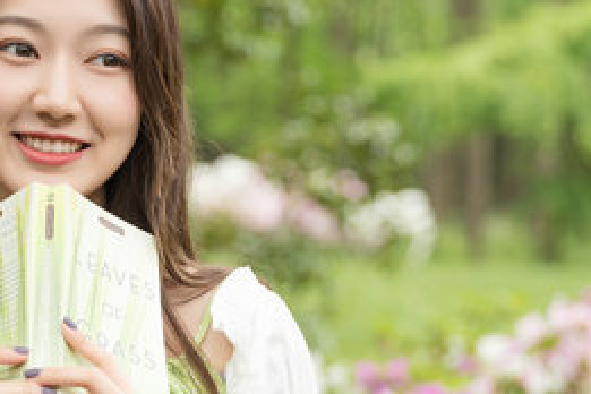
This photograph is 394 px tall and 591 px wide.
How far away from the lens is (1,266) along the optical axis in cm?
121

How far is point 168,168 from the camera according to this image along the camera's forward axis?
1.46m

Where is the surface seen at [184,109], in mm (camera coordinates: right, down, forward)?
(-130, -102, 1491)

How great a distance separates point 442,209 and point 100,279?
21.0 m

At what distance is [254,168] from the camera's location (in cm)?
564

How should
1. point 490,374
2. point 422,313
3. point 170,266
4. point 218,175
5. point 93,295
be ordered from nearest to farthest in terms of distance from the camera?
point 93,295 → point 170,266 → point 490,374 → point 218,175 → point 422,313

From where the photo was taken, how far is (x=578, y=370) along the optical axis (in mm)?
3094

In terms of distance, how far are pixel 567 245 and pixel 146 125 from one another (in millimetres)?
14553

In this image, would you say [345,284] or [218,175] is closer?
[218,175]

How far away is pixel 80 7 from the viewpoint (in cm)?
138

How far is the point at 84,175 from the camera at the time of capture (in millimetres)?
1394

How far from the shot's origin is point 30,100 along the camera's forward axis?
1.36 meters

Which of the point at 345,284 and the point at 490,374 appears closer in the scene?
the point at 490,374

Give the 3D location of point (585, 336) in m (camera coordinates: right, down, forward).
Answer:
(0.72, 0.35, 3.13)

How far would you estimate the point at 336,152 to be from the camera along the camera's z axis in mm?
5309

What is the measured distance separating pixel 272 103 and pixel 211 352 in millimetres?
20152

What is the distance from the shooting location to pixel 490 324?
13.9 feet

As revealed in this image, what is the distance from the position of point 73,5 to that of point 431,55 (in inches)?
562

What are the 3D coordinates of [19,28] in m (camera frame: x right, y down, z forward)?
(-0.30, -0.18, 1.37)

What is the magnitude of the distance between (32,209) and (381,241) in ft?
15.5

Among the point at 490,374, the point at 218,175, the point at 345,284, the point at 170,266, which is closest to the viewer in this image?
the point at 170,266

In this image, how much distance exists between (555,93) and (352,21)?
1004 centimetres

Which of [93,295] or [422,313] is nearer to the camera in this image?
[93,295]
